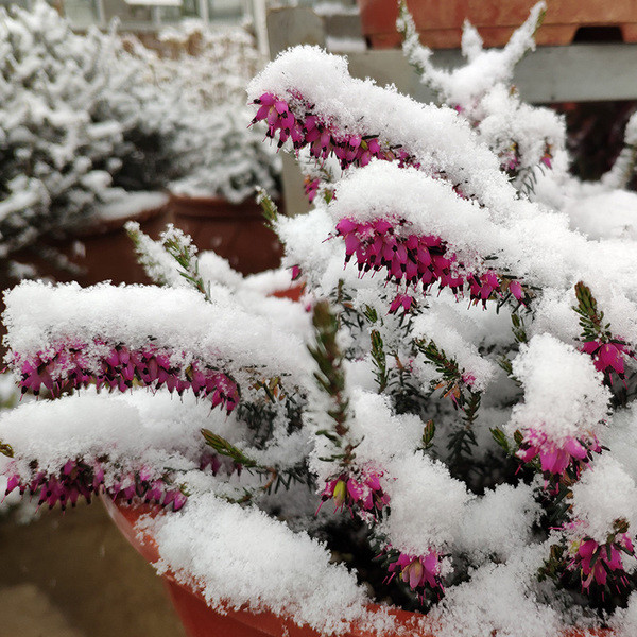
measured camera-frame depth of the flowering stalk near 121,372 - 274 mm
